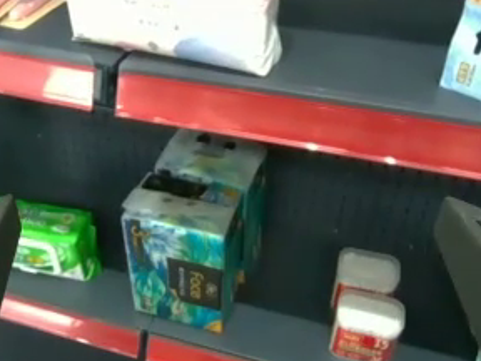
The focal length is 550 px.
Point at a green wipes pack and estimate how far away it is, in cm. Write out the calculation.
Pixel: (59, 234)
Opposite edges: (52, 275), (62, 207)
Apparent span = √((62 − 52)² + (275 − 207)²) = 69 px
Real span ≈ 9.7 cm
Depth = focal length × real span ÷ apparent span = 550 × 9.7 ÷ 69 = 77.3 cm
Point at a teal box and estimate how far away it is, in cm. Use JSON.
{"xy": [181, 231], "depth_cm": 63.9}
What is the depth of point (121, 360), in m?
1.08
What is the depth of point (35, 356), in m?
1.07
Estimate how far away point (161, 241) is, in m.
0.66
